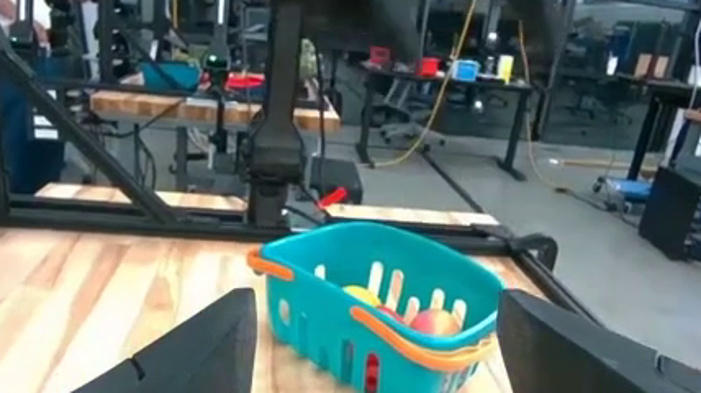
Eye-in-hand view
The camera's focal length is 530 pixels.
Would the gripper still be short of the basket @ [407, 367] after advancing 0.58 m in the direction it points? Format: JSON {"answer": false}
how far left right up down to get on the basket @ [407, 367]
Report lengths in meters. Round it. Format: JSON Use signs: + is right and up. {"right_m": 0.04, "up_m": -0.20}
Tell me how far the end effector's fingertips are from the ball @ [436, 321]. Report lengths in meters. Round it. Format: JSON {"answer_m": 0.42}
